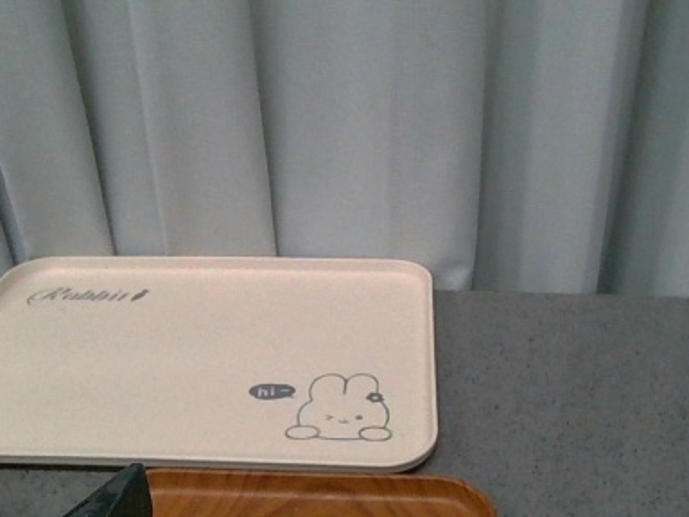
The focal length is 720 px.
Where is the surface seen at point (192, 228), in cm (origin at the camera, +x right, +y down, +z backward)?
(-13.3, -2.5, -64.1)

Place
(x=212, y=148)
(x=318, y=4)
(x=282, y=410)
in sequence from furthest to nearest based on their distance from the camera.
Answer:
(x=212, y=148) > (x=318, y=4) > (x=282, y=410)

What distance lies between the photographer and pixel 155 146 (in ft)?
1.967

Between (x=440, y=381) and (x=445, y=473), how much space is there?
9.5 centimetres

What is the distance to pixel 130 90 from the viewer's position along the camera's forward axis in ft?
1.960

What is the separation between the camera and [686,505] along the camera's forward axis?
39.4 centimetres

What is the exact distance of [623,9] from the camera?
52.6cm

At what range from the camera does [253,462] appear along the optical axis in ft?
1.390

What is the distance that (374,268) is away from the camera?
2.124ft

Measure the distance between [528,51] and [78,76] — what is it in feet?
1.190

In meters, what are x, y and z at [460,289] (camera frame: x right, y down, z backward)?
(0.104, 0.029, -0.635)

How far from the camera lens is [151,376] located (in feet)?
1.725

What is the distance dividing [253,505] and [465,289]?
30.3cm

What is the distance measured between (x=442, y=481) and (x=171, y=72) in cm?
37.1

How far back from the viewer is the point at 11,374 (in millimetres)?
534

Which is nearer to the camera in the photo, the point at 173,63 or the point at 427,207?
the point at 173,63

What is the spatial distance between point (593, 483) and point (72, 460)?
31.8 cm

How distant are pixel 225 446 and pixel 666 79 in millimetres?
438

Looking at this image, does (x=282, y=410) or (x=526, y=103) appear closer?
(x=282, y=410)

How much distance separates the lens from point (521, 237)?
62.9 cm

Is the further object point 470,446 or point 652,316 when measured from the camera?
point 652,316

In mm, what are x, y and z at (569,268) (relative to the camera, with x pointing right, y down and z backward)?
(199, 9, -624)

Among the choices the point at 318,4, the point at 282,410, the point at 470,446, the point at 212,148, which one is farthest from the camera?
the point at 212,148
